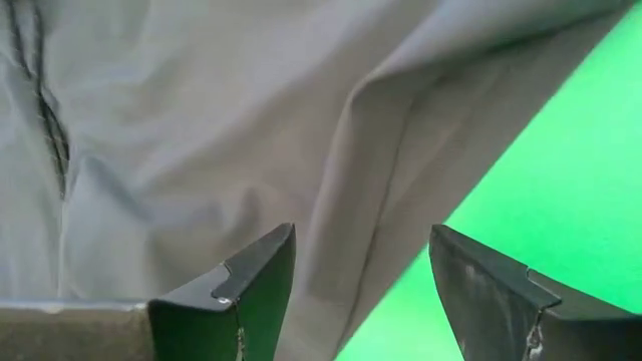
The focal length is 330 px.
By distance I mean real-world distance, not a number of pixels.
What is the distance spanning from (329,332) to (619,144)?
128mm

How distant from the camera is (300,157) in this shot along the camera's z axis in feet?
0.492

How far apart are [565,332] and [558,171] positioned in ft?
0.289

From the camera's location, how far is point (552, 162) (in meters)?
0.120

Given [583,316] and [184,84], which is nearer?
[583,316]

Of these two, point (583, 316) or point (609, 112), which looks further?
point (609, 112)

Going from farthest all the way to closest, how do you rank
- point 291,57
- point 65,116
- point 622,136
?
point 65,116 > point 291,57 > point 622,136

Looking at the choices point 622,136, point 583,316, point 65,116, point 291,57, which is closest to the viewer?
point 583,316

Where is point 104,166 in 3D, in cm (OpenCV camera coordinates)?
(-12.9, -1.0, 19.0)

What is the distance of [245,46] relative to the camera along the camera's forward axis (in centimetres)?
17.5

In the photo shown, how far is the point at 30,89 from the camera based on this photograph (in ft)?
0.838

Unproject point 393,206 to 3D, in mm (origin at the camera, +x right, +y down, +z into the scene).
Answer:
(29, 9, 137)

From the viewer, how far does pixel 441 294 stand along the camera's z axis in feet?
0.307

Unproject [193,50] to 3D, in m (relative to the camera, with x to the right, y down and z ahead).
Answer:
(-0.078, -0.079, 0.192)

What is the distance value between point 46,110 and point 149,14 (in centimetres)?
11.8

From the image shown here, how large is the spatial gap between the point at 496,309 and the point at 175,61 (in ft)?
0.677

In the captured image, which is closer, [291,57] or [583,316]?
[583,316]

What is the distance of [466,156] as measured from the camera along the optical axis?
0.424 feet

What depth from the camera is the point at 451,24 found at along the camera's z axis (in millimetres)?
122

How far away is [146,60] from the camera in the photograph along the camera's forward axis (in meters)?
0.207

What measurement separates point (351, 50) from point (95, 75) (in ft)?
0.621

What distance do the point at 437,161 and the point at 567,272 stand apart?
0.059 metres

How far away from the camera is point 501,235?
4.83 inches
